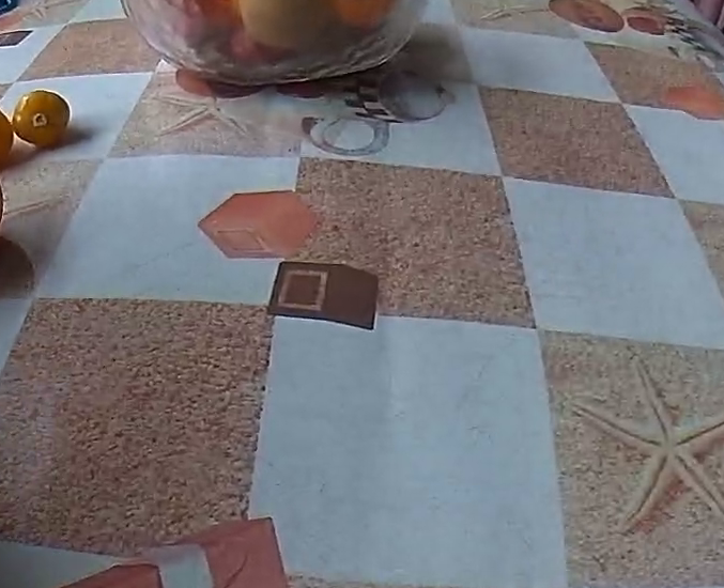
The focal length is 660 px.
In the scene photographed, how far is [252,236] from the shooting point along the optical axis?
0.174 meters

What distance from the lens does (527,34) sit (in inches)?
11.55

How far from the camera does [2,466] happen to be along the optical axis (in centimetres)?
11.9

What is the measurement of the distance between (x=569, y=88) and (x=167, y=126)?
6.20 inches

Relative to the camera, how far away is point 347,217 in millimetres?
182

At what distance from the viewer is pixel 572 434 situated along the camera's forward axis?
5.36 inches

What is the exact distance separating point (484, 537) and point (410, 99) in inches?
6.54

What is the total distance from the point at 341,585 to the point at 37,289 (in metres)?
0.109

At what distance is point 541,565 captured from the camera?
0.375 ft

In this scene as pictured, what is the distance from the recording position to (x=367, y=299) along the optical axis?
16.0 centimetres

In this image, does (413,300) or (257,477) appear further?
(413,300)

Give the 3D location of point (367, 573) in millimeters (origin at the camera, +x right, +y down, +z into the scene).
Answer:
(2, 50, 111)

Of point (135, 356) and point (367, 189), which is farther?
point (367, 189)

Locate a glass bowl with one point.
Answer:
(277,52)

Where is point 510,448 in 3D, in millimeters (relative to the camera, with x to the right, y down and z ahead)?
(32, 31, 133)

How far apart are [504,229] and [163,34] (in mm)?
132

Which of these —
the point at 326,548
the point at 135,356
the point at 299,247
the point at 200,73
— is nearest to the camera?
the point at 326,548

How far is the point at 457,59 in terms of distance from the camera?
10.47 inches
